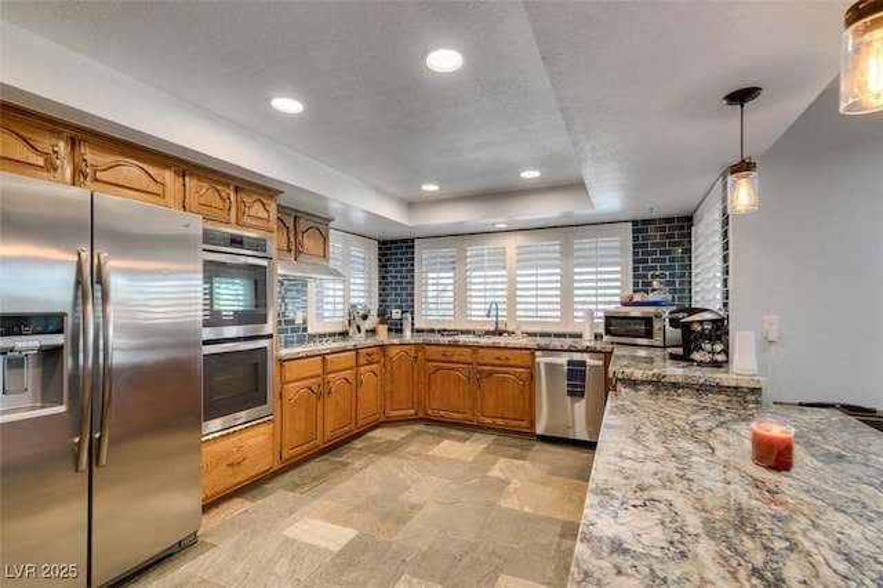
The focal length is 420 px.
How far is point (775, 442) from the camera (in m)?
1.11
